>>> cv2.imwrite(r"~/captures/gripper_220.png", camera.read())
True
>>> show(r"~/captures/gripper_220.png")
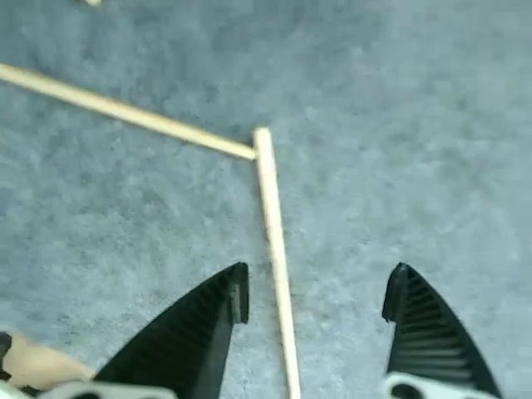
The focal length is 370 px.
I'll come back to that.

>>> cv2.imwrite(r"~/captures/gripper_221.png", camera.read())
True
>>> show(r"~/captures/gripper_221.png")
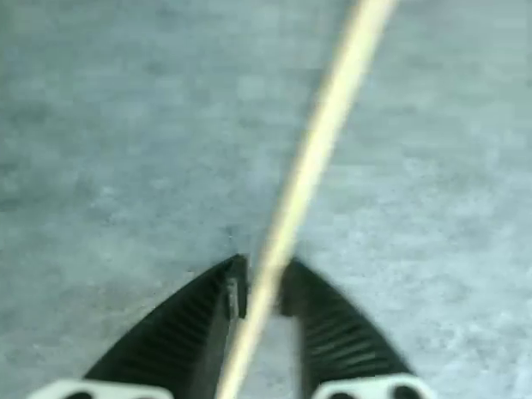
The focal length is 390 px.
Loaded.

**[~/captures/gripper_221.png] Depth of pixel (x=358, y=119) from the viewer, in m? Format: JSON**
{"result_m": 0.106}

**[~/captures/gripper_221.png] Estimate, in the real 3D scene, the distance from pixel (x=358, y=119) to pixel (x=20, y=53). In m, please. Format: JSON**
{"result_m": 0.089}

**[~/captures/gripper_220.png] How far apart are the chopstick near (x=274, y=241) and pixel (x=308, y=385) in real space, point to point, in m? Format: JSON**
{"result_m": 0.095}

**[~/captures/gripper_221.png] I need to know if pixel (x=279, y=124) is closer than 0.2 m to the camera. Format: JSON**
{"result": true}

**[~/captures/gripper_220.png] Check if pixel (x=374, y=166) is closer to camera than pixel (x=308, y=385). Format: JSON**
{"result": true}

